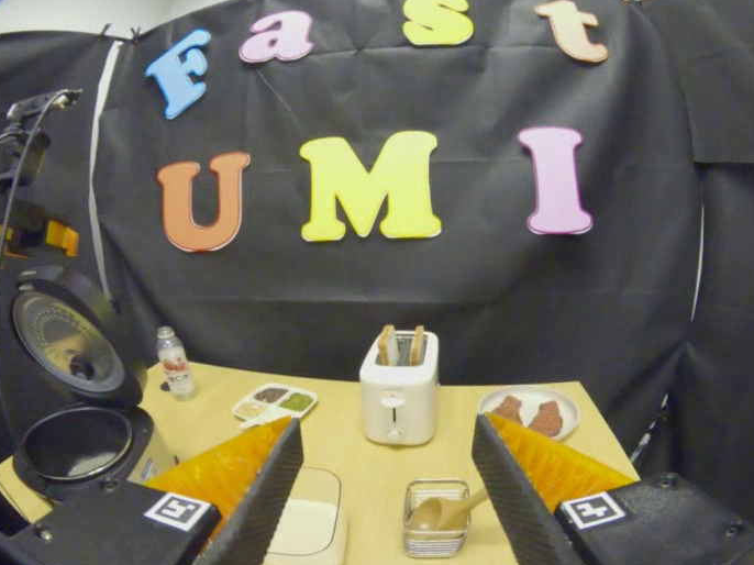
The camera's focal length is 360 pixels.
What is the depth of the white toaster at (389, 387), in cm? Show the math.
Real span ≈ 12.4 cm
Opposite edges: (362, 387), (438, 387)
Apparent span = 438 − 362 = 76 px
Distance = focal length × real span / apparent span = 360 × 12.4 / 76 = 58.7 cm
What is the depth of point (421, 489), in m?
0.453
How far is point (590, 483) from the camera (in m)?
0.078
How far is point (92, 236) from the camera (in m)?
0.911
